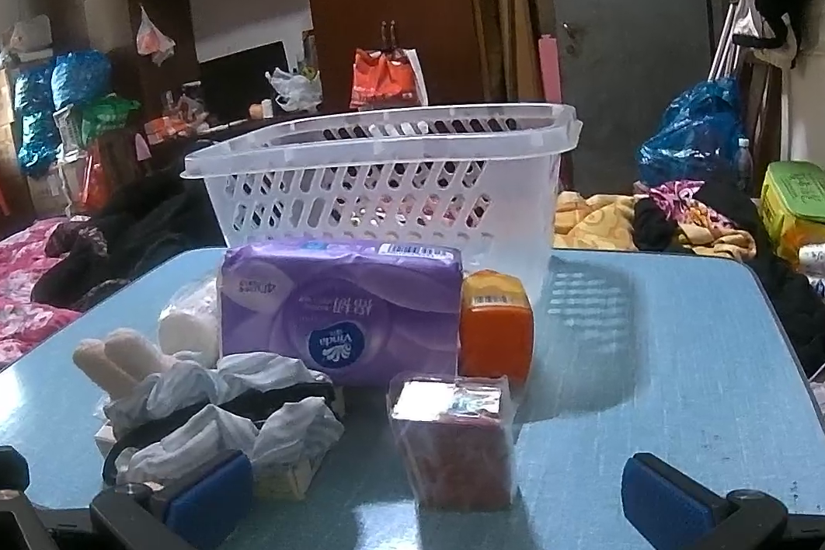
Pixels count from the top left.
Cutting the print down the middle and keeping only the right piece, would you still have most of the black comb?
no

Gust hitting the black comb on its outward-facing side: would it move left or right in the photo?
right

